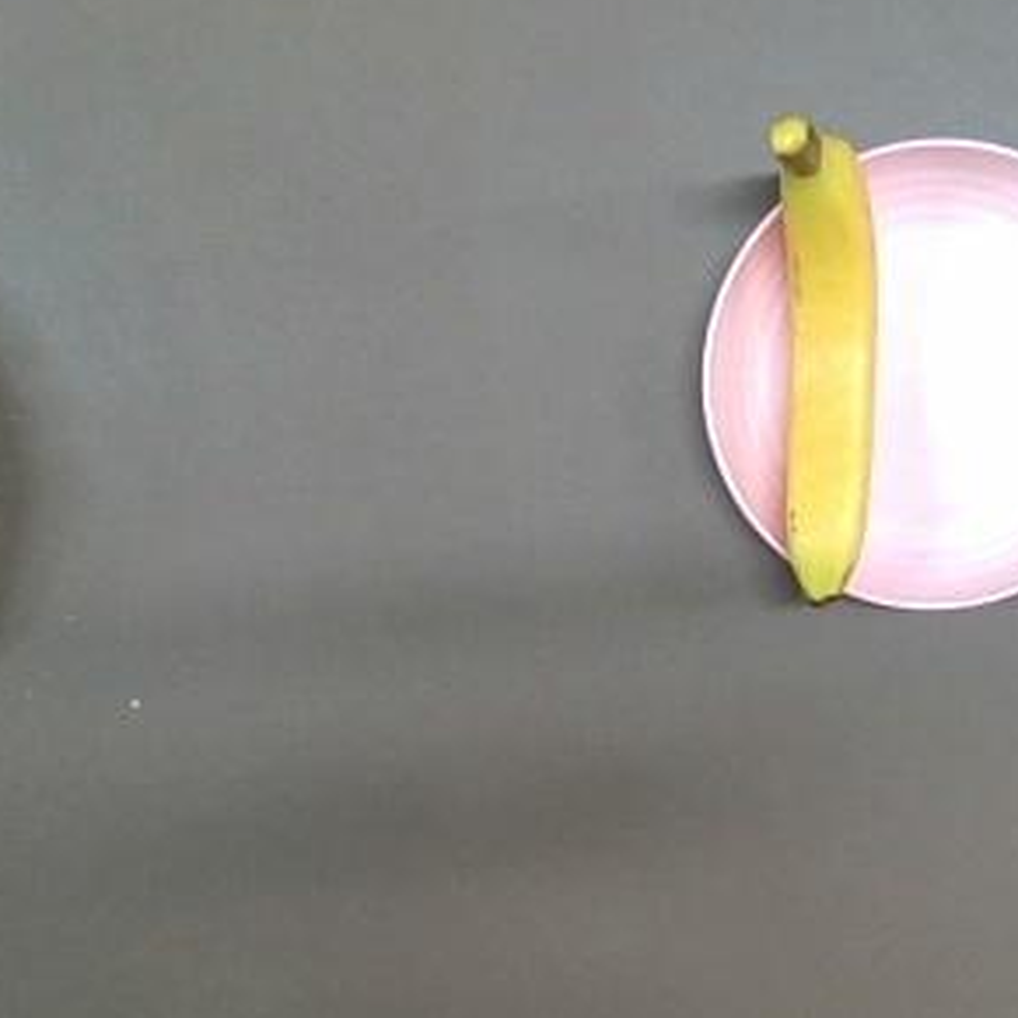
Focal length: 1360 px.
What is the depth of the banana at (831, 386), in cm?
54.4
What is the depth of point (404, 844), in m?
0.66
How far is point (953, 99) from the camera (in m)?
0.57
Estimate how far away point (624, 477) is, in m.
0.61
